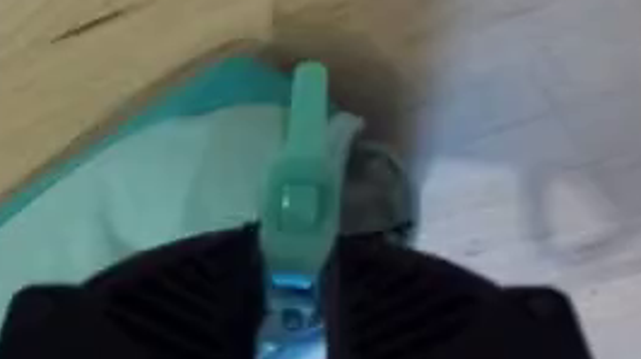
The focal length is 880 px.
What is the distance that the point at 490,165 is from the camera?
26.5cm

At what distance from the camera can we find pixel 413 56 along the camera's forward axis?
253 millimetres

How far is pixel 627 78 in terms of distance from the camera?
242 millimetres

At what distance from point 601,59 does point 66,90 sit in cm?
16.5

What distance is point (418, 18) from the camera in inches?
9.71

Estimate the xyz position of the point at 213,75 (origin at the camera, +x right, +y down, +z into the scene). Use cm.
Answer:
(-3.1, -2.9, 24.9)

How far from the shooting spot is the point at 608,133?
0.251 metres

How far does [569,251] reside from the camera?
0.899 feet

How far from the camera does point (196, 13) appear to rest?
0.260m

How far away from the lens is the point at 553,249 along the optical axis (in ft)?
0.901

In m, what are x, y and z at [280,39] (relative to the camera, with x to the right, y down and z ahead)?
(-0.012, -0.041, 0.259)

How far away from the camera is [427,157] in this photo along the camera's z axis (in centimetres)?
26.8

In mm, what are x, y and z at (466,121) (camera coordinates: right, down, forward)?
(42, -17, 259)
